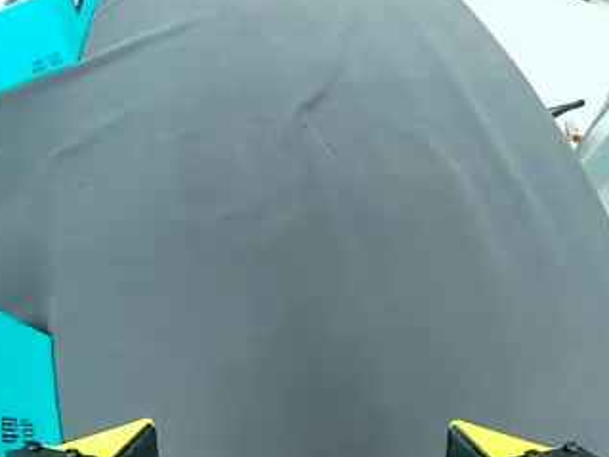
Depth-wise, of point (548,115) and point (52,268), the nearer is point (52,268).
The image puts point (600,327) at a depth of 34.9 cm.
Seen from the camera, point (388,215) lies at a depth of 39.3 cm.
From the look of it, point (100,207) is 38.0 cm from the camera.
